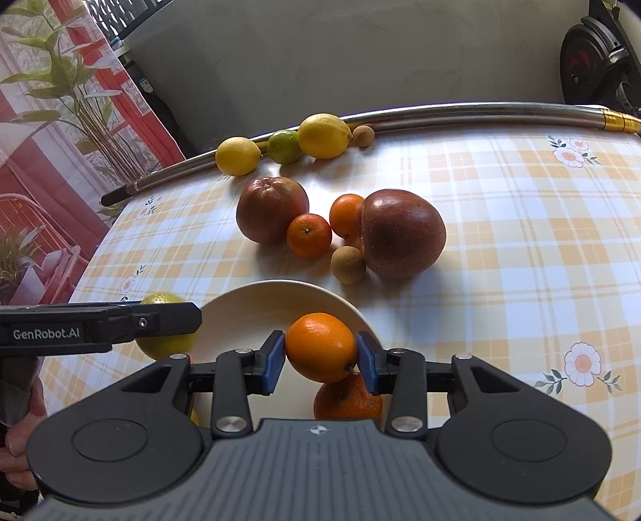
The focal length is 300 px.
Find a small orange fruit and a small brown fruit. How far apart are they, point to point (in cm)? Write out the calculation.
Small orange fruit: at (319, 344), depth: about 12.5 cm
Small brown fruit: at (348, 266), depth: about 22.1 cm
Difference in the image plane: about 3.9 cm
Depth difference = 22.1 - 12.5 = 9.6 cm
Total distance = sqrt(difference in the image plane^2 + depth difference^2) = sqrt(3.9^2 + 9.6^2) = 10.4 cm
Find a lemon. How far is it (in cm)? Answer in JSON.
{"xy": [323, 136], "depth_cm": 31.9}
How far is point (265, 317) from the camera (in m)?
0.23
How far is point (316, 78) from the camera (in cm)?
119.7
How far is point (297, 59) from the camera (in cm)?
113.3
